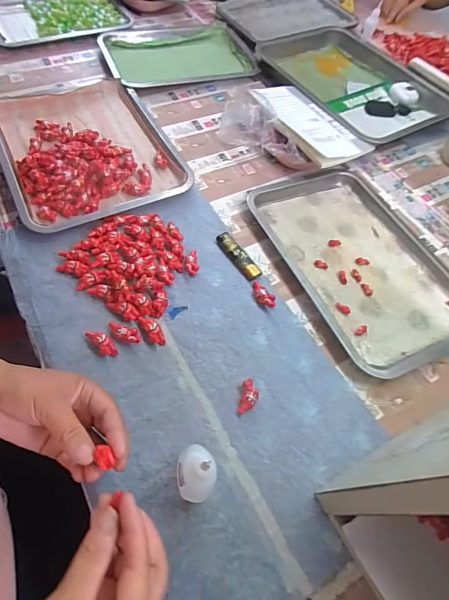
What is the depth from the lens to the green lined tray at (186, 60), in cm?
80.2
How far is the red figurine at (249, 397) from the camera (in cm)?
40.7
